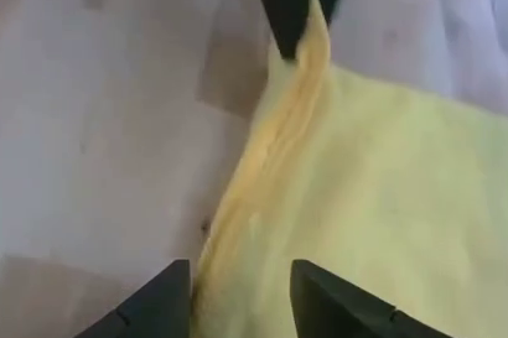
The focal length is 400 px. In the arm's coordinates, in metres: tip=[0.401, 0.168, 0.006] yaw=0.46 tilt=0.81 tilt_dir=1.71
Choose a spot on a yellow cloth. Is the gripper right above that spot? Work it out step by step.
Yellow cloth: at (394, 186)
Going straight down, the gripper lands at: (216, 286)
Offset right in the image ~ 0.078 m
Offset up in the image ~ 0.046 m
Image right, in the arm's axes = (cos(yaw), sin(yaw)) = (cos(0.46), sin(0.46)) = (0.896, 0.444)
Image up, in the arm's axes = (-sin(yaw), cos(yaw)) = (-0.444, 0.896)
Move = offset right * image right + offset up * image up = 0.078 * (0.896, 0.444) + 0.046 * (-0.444, 0.896) = (0.049, 0.076) m
Goal = tip + move = (0.401, 0.168) + (0.049, 0.076) = (0.450, 0.244) m
Distance to move = sqrt(0.049**2 + 0.076**2) = 0.090 m
Lined up (within 0.02 m)? 0.090 >= 0.02, so no
